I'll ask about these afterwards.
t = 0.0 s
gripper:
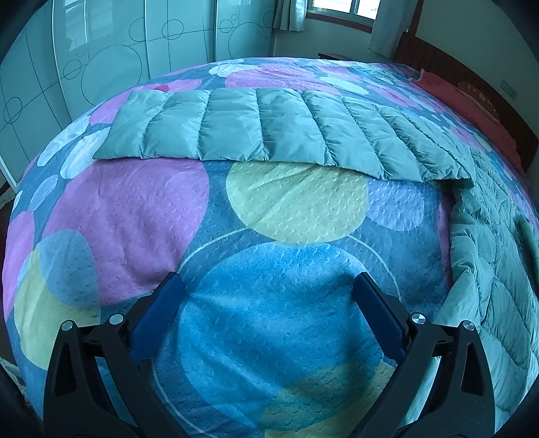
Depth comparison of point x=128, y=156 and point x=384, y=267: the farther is point x=128, y=156.
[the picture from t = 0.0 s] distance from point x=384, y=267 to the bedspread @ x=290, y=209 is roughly 2.8 in
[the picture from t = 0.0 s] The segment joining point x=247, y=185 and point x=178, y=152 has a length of 2.5 in.
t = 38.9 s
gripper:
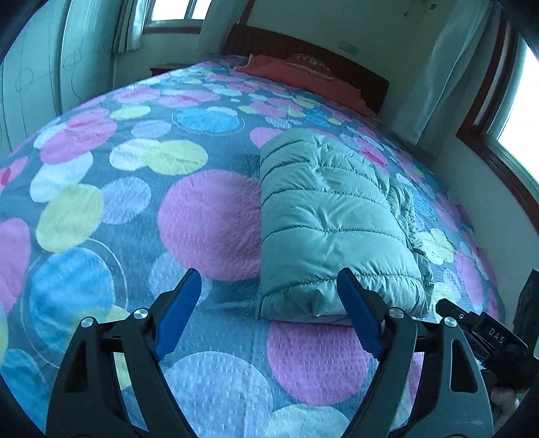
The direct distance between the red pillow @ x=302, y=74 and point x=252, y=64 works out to 15.3 in.
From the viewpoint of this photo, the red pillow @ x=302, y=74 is 44.9 in away.
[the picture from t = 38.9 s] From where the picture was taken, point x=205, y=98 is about 20.7 in away.
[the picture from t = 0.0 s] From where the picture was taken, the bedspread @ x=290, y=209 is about 5.2 in away.
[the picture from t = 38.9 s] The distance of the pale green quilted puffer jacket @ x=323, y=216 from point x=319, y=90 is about 51.1 in.
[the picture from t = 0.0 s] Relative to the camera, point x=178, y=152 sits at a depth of 5.7 in.
